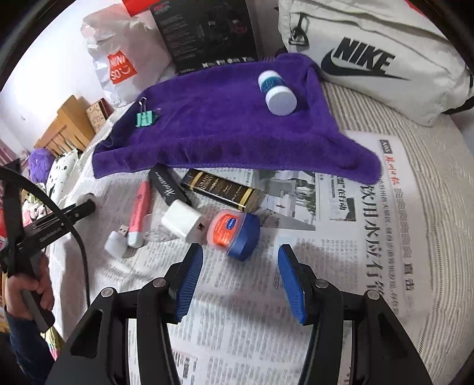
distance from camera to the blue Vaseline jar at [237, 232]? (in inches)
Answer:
5.0 in.
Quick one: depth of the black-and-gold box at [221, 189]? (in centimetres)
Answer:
16.3 cm.
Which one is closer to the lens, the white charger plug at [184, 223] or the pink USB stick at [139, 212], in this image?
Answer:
The white charger plug.
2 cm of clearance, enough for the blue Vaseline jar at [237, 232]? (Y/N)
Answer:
N.
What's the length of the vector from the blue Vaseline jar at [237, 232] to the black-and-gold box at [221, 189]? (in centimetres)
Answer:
5.0 cm.
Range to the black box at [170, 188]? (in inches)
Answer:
6.9 in.
